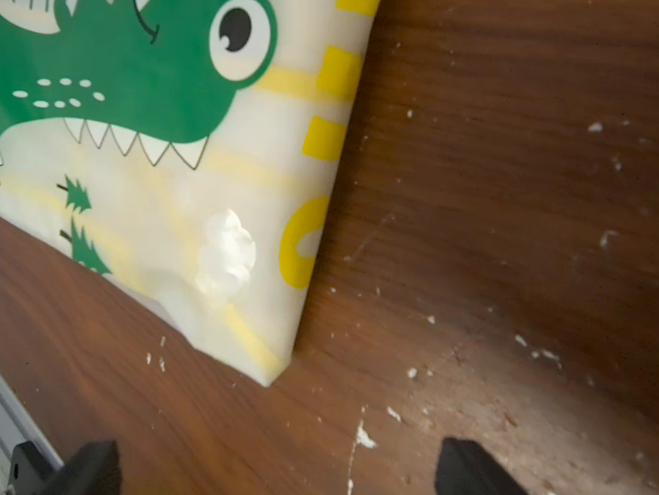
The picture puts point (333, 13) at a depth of 141mm.
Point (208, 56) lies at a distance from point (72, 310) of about 200mm.
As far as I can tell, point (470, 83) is 151mm from the camera.
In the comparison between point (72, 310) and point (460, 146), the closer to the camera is point (460, 146).
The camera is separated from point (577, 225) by 139mm.
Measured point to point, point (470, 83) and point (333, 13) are 46mm apart.
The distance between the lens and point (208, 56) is 154mm.
